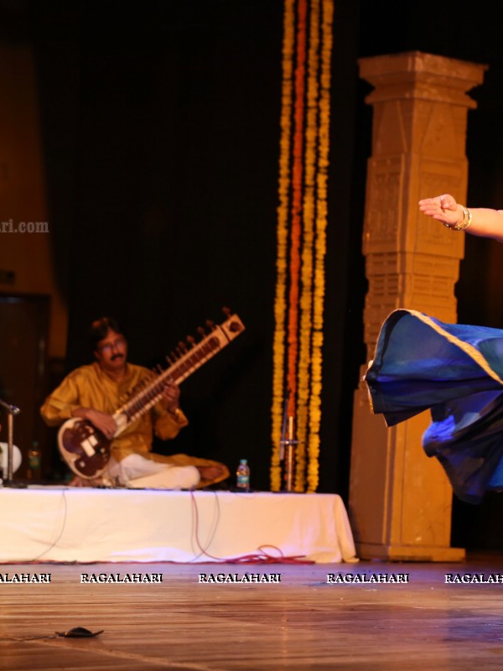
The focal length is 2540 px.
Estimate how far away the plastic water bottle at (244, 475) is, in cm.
1298.4
